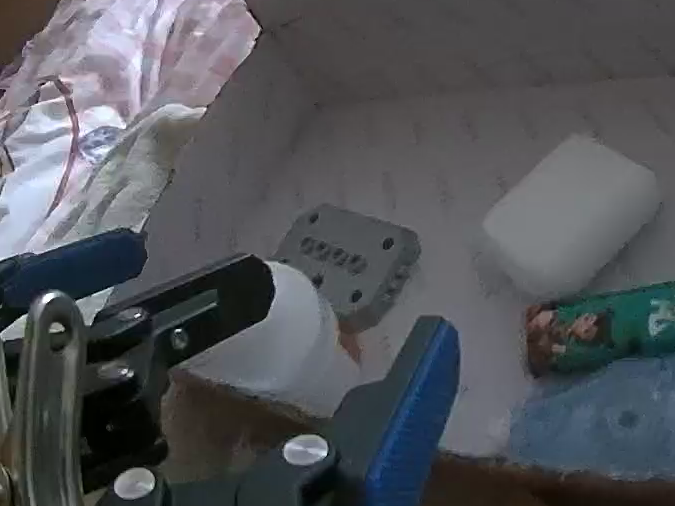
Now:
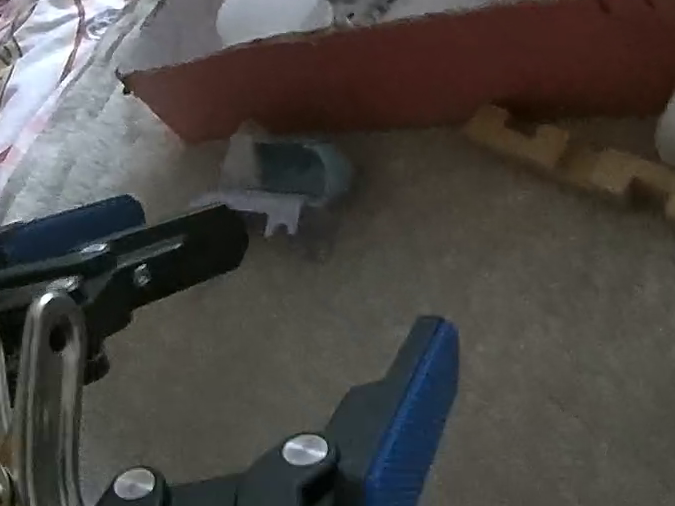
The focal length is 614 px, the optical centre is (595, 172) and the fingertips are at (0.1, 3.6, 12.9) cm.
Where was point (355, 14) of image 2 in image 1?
[362, 294]
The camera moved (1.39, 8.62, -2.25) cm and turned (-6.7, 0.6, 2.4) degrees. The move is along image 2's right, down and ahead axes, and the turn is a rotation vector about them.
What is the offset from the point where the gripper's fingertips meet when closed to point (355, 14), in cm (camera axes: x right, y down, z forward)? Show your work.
Match in image 1: (362, 294)
Lens distortion: too large to triangulate
Estimated depth ≈ 22.7 cm
Right of the camera ≈ -9.6 cm
Down from the camera ≈ -6.4 cm
From the fingertips = (right, down, depth) − fingertips = (-9.6, -6.4, 22.7) − (0.1, 3.6, 12.9) = (-9.7, -10.0, 9.8) cm
If I closed now, would that point be between the fingertips? no
